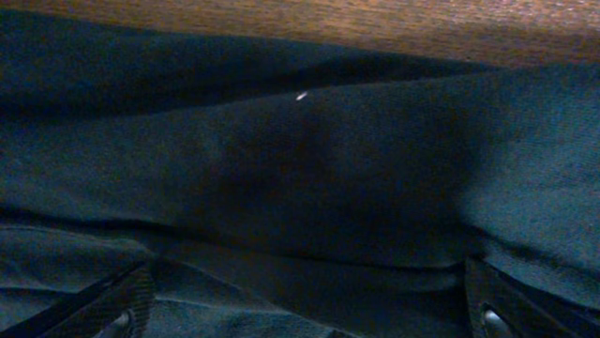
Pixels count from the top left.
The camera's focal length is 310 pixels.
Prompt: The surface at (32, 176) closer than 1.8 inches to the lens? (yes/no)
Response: no

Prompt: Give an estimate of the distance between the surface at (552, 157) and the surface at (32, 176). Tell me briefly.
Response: Roughly 6.5 inches.

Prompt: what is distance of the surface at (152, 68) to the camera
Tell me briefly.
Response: Depth: 3.8 inches.

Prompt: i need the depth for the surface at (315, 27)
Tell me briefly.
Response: That's 3.6 inches.

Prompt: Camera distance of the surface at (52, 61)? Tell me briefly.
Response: Around 3.9 inches.

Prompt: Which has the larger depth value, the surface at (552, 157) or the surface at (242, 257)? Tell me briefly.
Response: The surface at (242, 257), I'd say.

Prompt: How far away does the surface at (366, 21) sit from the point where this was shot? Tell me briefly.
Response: Roughly 3.6 inches.

